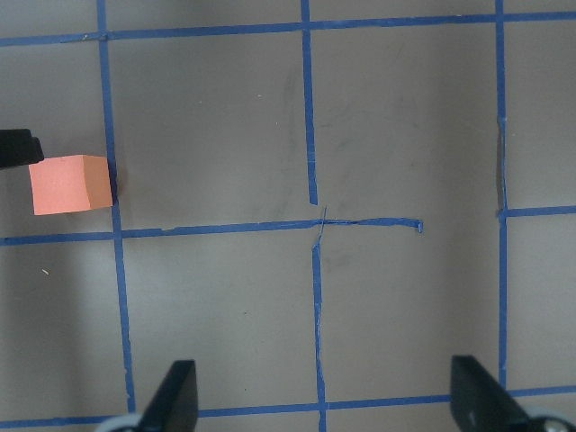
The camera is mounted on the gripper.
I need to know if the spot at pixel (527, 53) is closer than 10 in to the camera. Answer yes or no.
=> No
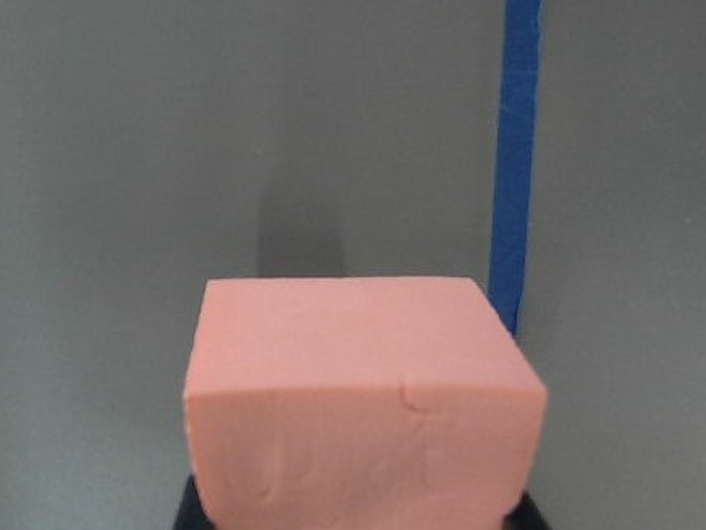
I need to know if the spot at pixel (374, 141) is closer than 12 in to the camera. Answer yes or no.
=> Yes
